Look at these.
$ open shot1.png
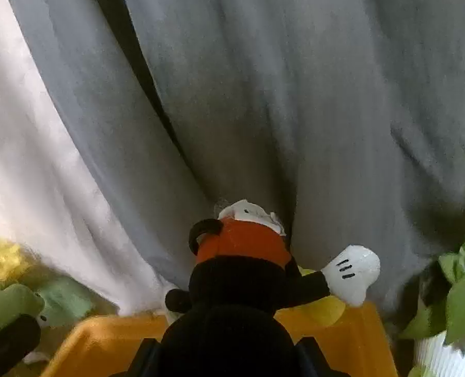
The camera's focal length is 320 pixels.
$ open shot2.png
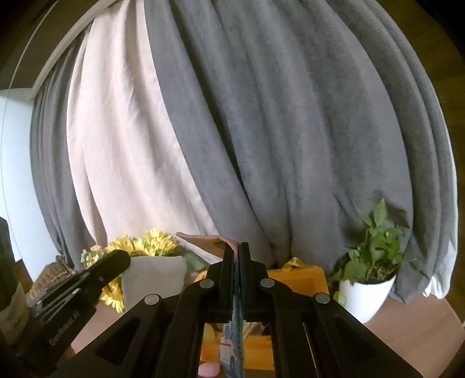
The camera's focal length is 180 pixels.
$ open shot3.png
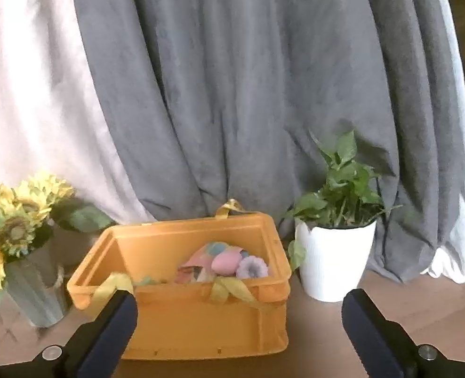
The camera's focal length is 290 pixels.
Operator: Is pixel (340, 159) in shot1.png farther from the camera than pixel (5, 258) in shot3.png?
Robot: No
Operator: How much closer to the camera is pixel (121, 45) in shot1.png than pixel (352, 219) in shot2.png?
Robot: 135 mm
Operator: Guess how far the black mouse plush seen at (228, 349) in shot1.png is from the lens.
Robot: 92 mm
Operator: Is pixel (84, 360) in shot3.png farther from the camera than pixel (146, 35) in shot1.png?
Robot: No
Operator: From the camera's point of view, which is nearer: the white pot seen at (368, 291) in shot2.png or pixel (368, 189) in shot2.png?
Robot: The white pot seen at (368, 291) in shot2.png
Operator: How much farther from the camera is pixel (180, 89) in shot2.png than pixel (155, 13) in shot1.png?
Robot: 109 mm
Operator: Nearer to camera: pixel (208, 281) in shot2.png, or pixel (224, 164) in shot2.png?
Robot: Pixel (208, 281) in shot2.png
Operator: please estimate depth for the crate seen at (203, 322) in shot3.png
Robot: 342 mm
